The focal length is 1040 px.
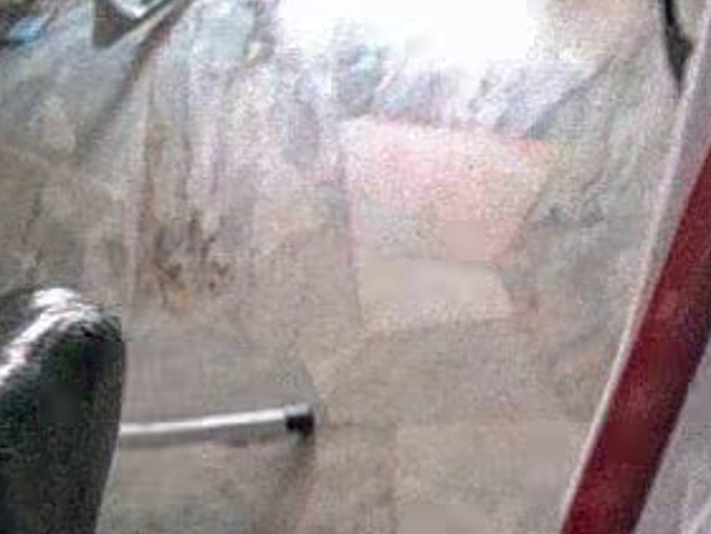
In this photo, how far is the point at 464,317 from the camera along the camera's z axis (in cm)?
107.9

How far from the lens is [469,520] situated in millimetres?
921

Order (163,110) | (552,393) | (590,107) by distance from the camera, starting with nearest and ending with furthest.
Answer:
(552,393)
(590,107)
(163,110)

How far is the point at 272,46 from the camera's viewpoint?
1543 mm

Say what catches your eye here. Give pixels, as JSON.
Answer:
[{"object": "red bar", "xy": [694, 277]}]

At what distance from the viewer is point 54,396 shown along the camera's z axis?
0.080 m

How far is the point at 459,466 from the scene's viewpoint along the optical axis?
0.963 meters

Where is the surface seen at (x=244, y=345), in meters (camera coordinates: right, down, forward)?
(-0.125, 0.089, 1.158)

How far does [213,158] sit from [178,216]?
4.23 inches

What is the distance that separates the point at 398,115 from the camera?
1.336 meters

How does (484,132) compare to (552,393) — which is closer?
(552,393)

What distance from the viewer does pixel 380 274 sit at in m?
1.161

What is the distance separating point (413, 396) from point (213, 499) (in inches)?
8.99

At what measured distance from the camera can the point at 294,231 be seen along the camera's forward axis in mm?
1254

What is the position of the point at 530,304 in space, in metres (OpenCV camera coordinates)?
(0.180, 0.039, 1.059)

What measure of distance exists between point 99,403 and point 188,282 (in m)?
1.182

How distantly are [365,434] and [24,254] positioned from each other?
62.4 centimetres

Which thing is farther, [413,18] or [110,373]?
[413,18]
